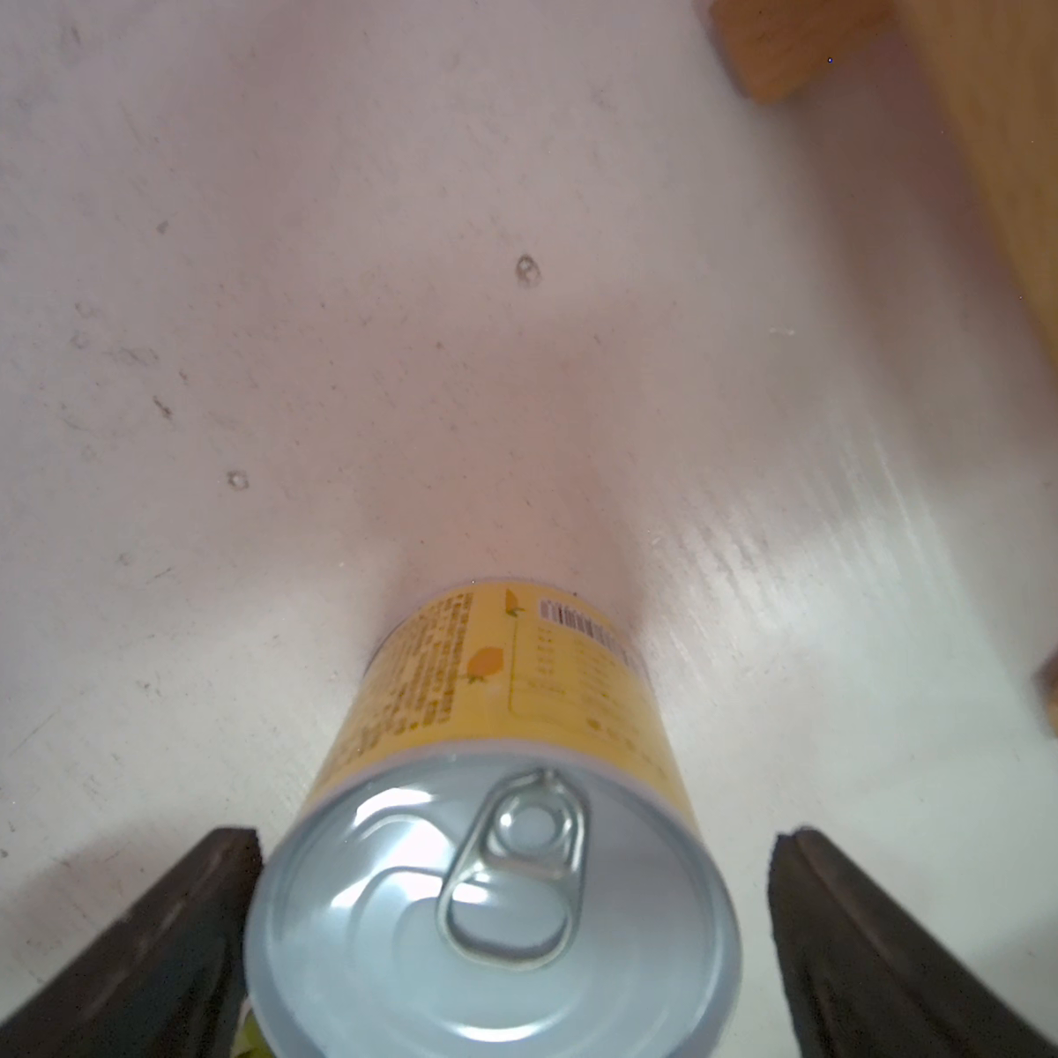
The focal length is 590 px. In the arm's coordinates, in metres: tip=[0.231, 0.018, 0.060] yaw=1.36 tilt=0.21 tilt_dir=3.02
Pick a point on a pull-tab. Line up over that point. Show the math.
Pull-tab: pixel (517, 872)
Going straight down, the gripper lands at: (534, 866)
Offset right in the image: about -0.003 m
Offset up in the image: about 0.003 m
Image right, in the arm's axes = (cos(yaw), sin(yaw)) = (cos(1.36), sin(1.36)) = (0.209, 0.978)
Image up, in the arm's axes = (-sin(yaw), cos(yaw)) = (-0.978, 0.209)
Move = offset right * image right + offset up * image up = -0.003 * (0.209, 0.978) + 0.003 * (-0.978, 0.209) = (-0.004, -0.002) m
New position = tip + move = (0.231, 0.018) + (-0.004, -0.002) = (0.227, 0.016) m
Distance to move = sqrt((-0.004)^2 + (-0.002)^2) = 0.004 m
Lined up already (within 0.02 m)? 0.004 < 0.02, so yes
